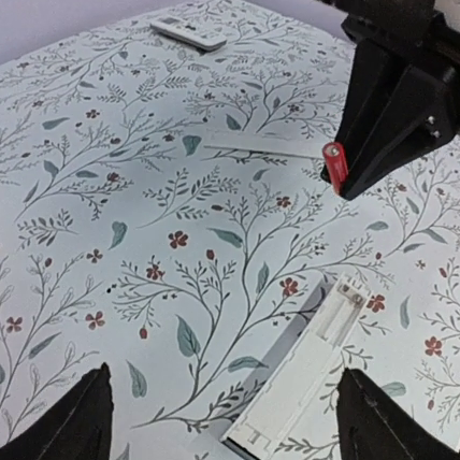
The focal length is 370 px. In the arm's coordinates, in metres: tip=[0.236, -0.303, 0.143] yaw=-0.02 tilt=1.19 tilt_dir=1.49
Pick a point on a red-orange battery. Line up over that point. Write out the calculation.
Red-orange battery: at (333, 152)
Spot straight below the gripper: (197, 437)
Offset right in the image ~ 0.053 m
Offset up in the image ~ 0.108 m
Image right, in the arm's axes = (cos(yaw), sin(yaw)) = (cos(-0.02), sin(-0.02)) = (1.000, -0.020)
Image up, in the arm's axes = (-sin(yaw), cos(yaw)) = (0.020, 1.000)
Move = offset right * image right + offset up * image up = 0.053 * (1.000, -0.020) + 0.108 * (0.020, 1.000) = (0.055, 0.107) m
Goal = tip + move = (0.236, -0.303) + (0.055, 0.107) = (0.291, -0.196) m
Distance to move = sqrt(0.055**2 + 0.107**2) = 0.120 m
Lined up already (within 0.02 m)? 0.120 >= 0.02, so no
